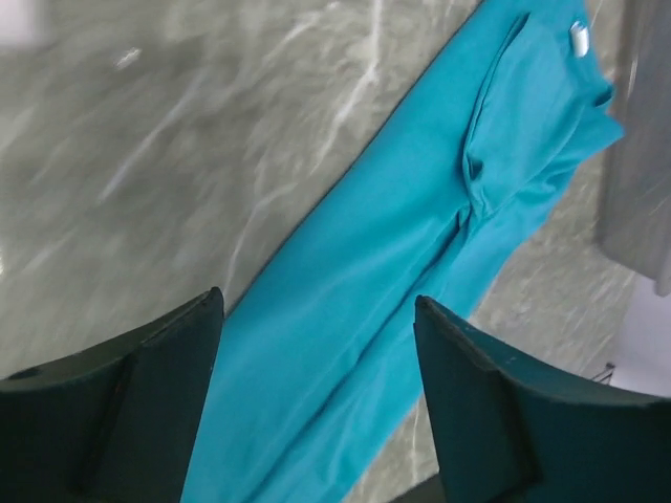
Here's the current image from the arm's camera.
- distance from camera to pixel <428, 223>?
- Approximately 31.6 cm.
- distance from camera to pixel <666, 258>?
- Approximately 45.8 cm.
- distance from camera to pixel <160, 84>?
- Approximately 19.8 cm.
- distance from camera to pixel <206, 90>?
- Approximately 21.1 cm.
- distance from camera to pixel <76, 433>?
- Approximately 6.7 cm.
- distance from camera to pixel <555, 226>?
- Approximately 46.9 cm.
